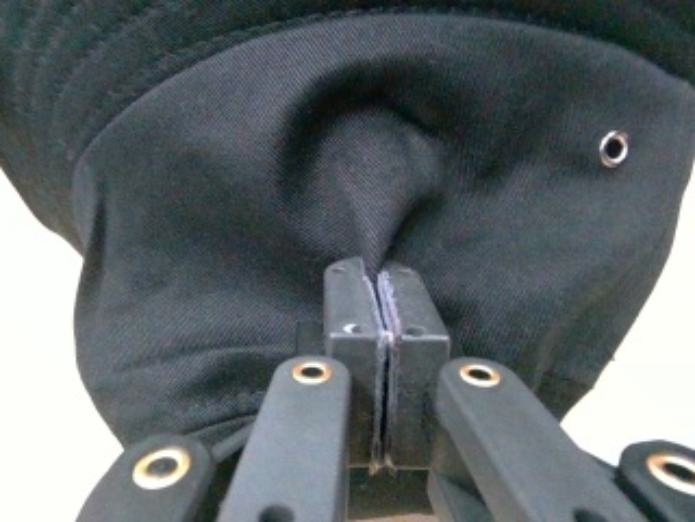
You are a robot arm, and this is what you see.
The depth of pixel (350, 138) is 105mm.
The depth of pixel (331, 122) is 102mm.
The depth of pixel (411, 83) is 99mm.
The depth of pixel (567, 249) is 118mm.
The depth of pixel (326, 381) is 70mm.
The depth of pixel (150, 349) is 108mm.
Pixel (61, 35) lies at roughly 100mm from the camera.
